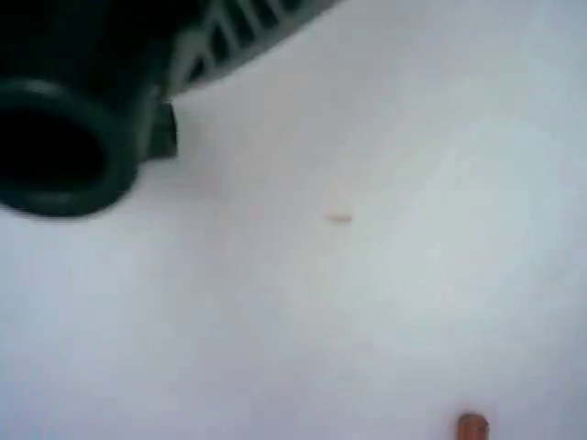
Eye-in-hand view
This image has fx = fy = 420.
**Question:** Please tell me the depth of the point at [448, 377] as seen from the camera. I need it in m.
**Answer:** 0.246

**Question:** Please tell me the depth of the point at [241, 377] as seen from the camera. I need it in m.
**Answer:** 0.238

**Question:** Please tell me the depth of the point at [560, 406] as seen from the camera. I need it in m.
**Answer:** 0.244

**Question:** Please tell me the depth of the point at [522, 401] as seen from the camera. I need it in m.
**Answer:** 0.243

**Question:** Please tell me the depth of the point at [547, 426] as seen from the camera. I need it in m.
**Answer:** 0.239

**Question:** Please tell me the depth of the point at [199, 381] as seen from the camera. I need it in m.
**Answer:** 0.235

